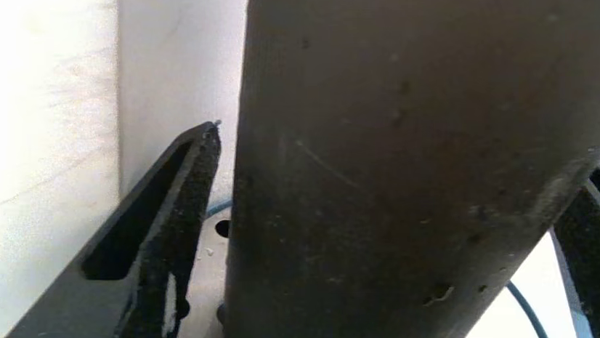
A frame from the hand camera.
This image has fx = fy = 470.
Q1. What distance is the cup @ [419, 107] from the camera at?
A1. 5.4 centimeters

Q2. For this image, determine the depth of the surface at [545, 157].
A2. 5.9 centimeters

Q3. I'd like the distance from the camera to the surface at [168, 77].
A3. 10.8 centimeters

Q4. Find the depth of the surface at [171, 12].
A4. 10.0 centimeters

